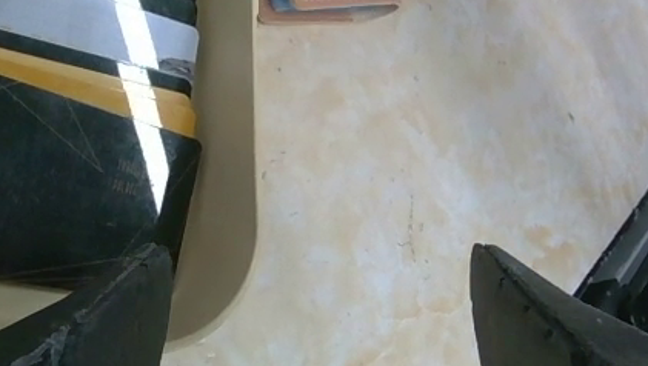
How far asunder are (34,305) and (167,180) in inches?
2.06

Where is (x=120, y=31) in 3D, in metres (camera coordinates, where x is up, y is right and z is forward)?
(0.048, -0.064, 0.208)

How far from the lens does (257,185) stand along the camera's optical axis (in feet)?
0.655

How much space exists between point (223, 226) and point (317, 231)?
0.238 ft

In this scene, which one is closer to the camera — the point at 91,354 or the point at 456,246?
the point at 91,354

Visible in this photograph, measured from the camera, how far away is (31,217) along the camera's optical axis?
0.183 meters

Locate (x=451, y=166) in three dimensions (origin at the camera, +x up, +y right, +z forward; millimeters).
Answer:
(8, 65, 342)

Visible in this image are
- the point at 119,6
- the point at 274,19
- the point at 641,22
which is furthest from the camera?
the point at 641,22

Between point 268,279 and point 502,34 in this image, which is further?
point 502,34

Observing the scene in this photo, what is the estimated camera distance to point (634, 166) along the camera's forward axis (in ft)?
1.630

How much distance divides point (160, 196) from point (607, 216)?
341mm

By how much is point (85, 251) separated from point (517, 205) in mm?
257

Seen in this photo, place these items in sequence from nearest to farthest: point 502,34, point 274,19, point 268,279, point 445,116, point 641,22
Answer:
point 268,279
point 274,19
point 445,116
point 502,34
point 641,22

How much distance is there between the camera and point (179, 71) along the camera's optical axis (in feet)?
0.717

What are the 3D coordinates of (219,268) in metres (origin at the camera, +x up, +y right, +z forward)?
(-0.025, -0.031, 0.198)

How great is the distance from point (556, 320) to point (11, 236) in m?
0.144

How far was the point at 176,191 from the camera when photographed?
0.685ft

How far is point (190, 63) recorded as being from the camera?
0.222 meters

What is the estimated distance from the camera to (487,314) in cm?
13.4

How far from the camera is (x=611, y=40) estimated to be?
1.728 feet

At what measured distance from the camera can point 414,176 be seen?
1.054ft

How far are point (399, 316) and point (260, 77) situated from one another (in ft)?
0.389

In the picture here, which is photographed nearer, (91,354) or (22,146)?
(91,354)
